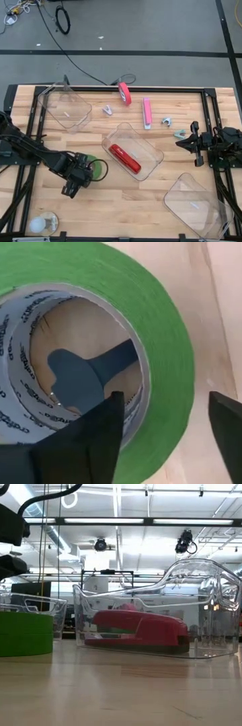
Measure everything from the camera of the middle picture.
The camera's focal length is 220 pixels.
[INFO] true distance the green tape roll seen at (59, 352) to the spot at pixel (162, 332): 47 mm
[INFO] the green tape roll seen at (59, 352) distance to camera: 101 mm
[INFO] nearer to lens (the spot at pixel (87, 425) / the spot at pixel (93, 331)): The spot at pixel (87, 425)
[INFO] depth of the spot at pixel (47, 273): 92 mm
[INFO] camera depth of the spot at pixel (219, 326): 130 mm
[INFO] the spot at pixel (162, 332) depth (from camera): 88 mm
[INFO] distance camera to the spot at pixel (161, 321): 87 mm
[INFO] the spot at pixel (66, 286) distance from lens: 92 mm
